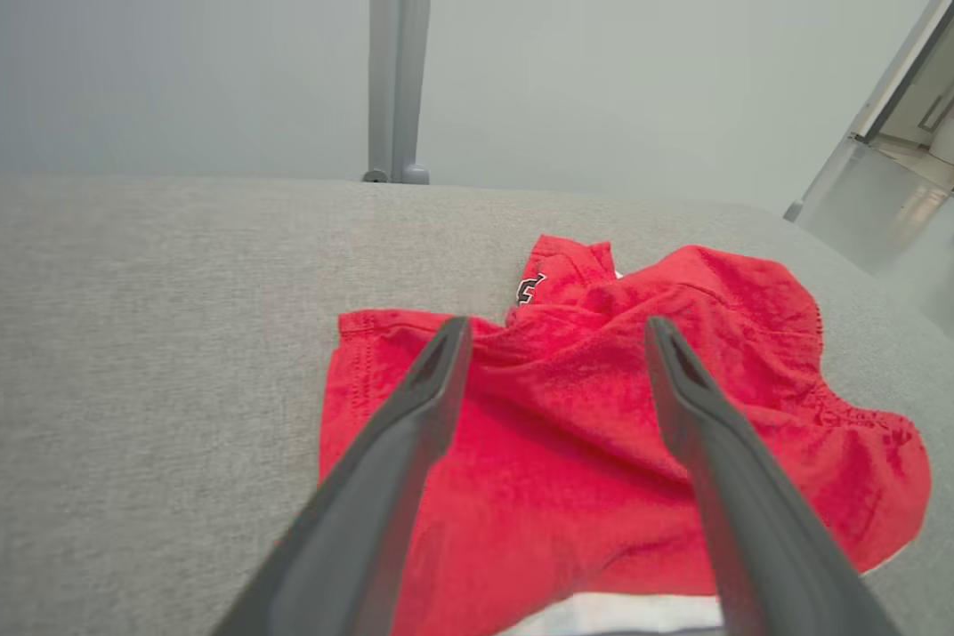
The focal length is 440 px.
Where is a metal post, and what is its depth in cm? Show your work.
Pixel: (393, 90)
Edge pixels: (368, 90), (421, 91)
Apparent span = √((421 − 368)² + (91 − 90)²) = 53 px
Real span ≈ 6.6 cm
Distance from the camera = focal length × real span ÷ apparent span = 440 × 6.6 ÷ 53 = 54.8 cm
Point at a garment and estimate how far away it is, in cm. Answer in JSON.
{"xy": [598, 426], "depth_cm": 17.6}
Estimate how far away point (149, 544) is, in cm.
12.8
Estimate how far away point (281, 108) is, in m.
0.515
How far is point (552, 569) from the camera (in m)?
0.144
